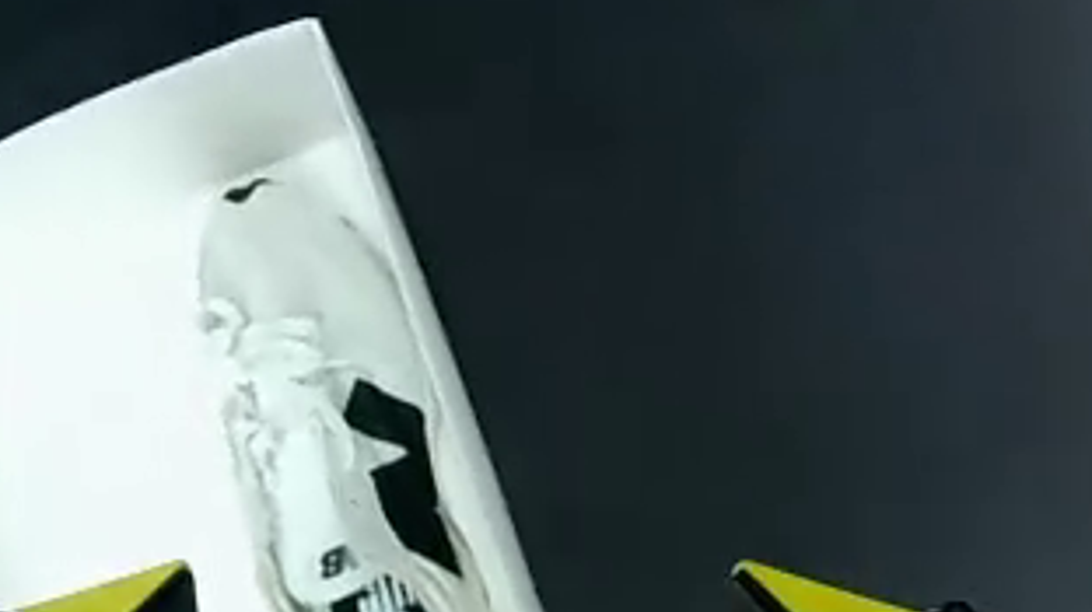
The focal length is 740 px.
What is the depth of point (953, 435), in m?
0.386
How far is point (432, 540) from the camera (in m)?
0.322
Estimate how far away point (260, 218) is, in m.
0.350
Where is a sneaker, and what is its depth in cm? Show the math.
Pixel: (306, 323)
Opposite edges: (247, 504), (430, 454)
Size in pixels = sqrt((430 - 247)^2 + (504 - 454)^2) = 190 px
Actual size ≈ 8.7 cm
Distance from the camera = focal length * actual size / size in pixels = 740 * 8.7 / 190 = 33.9 cm
